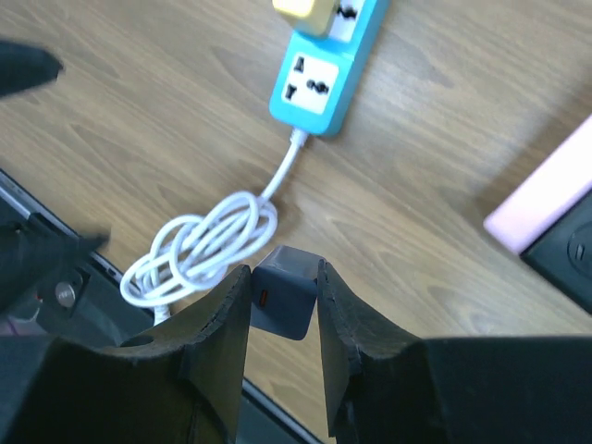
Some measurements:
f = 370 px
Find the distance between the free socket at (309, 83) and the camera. 9.9 in
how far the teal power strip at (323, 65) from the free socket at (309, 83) 0.6 in
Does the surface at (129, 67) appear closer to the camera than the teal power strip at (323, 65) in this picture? nope
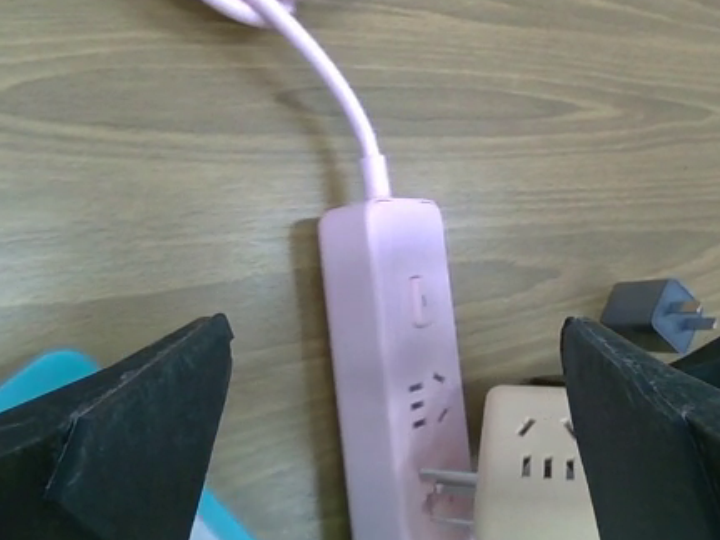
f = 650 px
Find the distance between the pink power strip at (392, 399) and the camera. 8.8 in
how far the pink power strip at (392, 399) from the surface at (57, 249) 4.7 in
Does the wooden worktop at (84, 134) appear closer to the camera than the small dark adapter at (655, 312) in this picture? yep
